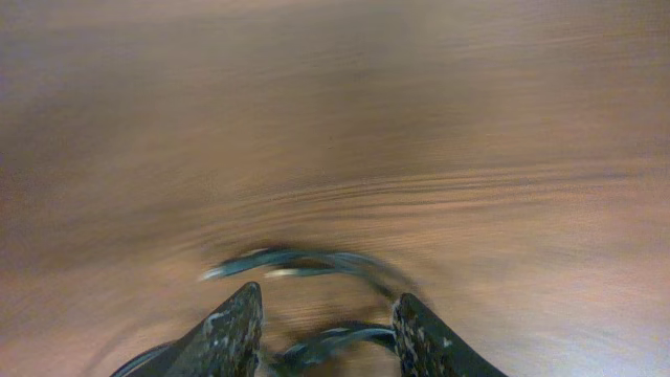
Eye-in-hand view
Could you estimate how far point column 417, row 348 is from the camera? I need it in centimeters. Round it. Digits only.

8

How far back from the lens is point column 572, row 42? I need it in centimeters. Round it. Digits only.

36

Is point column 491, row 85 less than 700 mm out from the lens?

Yes

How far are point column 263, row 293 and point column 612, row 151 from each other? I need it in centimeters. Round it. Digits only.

33

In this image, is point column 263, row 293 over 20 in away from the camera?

No

